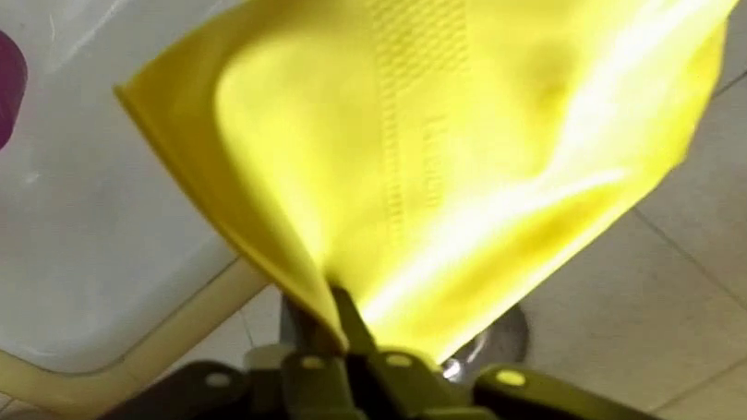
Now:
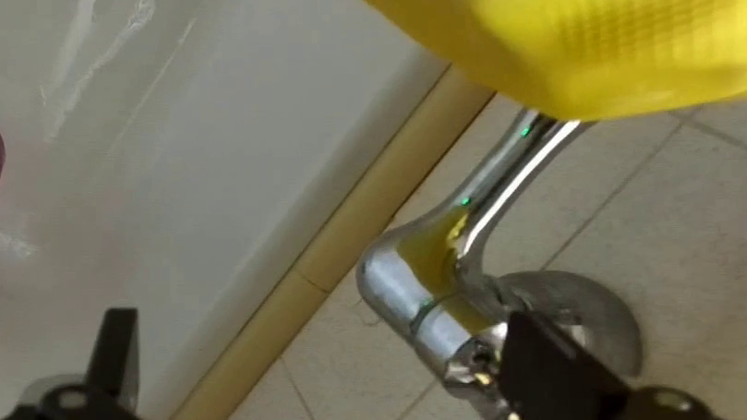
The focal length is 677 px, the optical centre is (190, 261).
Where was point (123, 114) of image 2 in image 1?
[140, 70]
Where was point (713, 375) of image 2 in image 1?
[569, 372]
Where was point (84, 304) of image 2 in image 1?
[74, 232]
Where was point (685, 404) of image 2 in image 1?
on the gripper
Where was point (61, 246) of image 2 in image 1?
[60, 176]
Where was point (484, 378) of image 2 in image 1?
moved
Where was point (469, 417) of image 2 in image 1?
hidden
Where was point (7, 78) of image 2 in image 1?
[44, 15]
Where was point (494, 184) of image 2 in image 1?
hidden
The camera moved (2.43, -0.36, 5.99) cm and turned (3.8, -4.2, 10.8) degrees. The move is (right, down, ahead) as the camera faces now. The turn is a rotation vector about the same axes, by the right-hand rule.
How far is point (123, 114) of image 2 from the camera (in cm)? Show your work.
Match in image 1: (140, 70)
Lens distortion: small
Corrected for the turn = (140, 70) rotated by (-3.8, 4.2, -10.8) degrees = (160, 126)
Disparity in x = 160 - 123 = 37 px
Pixels from centre = 160 - 190 = -30 px
Depth = (focal length * move right - pixels from centre * move ahead) / disparity = (677 * 2.43 - (-30) * 5.99) / 37 = (1645.11 - (-179.7)) / 37 = 1824.81 / 37 = 49.3 cm
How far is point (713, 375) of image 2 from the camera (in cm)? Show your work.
Match in image 1: (569, 372)
Lens distortion: small
Corrected for the turn = (569, 372) rotated by (-3.8, 4.2, -10.8) degrees = (661, 342)
Disparity in x = 661 - 713 = -52 px
Pixels from centre = 661 - 190 = 471 px
Depth = (focal length * move right - pixels from centre * move ahead) / disparity = (677 * 2.43 - 471 * 5.99) / (-52) = (1645.11 - 2821.29) / (-52) = -1176.18 / (-52) = 22.6 cm
